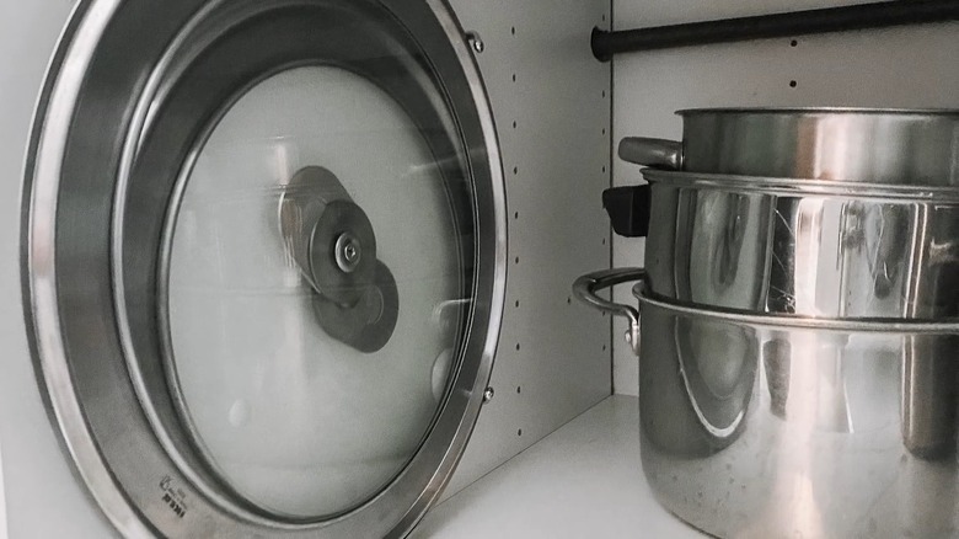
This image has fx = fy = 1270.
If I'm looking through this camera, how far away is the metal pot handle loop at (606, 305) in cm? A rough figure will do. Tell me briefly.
About 68 centimetres from the camera.
